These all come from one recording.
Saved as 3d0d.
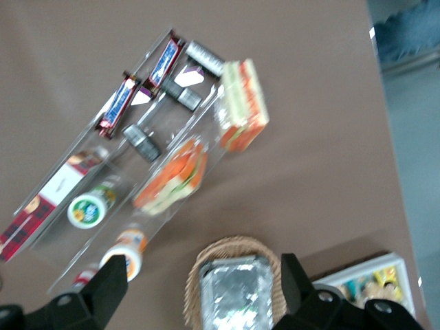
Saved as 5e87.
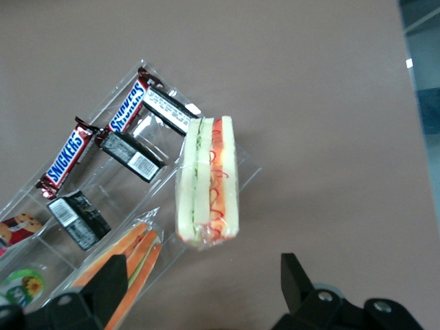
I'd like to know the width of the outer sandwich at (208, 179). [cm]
5.9
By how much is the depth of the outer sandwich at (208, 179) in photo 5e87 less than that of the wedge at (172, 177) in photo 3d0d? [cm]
11.9
